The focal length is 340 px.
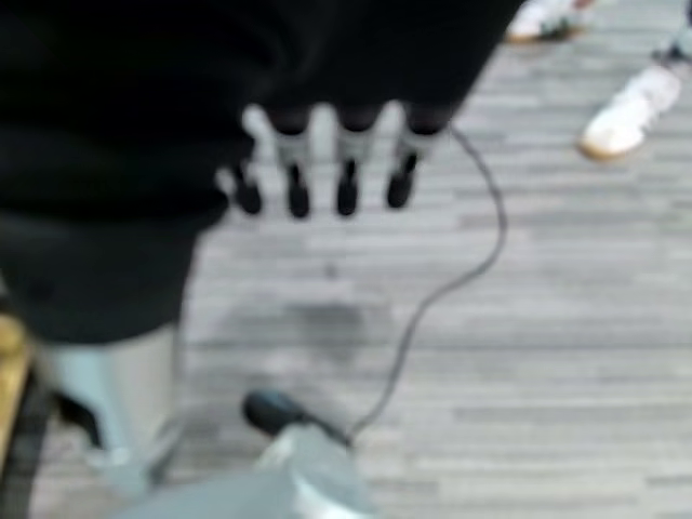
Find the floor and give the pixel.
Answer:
[561,324]

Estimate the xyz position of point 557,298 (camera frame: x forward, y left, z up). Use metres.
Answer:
(0.657, -0.436, -0.044)

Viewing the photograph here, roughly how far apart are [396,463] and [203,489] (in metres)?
0.428

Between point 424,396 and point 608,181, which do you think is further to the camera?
point 608,181

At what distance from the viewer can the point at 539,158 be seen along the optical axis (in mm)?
761

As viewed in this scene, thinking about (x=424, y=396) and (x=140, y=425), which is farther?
(x=424, y=396)

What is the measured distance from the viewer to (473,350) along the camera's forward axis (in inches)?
24.83

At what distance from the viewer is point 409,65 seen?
87 mm

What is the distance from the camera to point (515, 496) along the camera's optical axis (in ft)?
1.795

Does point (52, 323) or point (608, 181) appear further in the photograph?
point (608, 181)

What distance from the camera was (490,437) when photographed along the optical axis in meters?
0.579

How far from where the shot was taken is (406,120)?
0.118m

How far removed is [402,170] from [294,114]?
59 mm

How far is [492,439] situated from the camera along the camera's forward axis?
22.77 inches

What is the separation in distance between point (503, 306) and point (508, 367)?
0.113 m

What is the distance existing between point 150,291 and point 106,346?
0.042 m

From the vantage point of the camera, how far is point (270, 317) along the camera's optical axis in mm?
671

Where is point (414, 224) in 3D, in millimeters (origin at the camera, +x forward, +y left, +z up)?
(728, -181, 110)
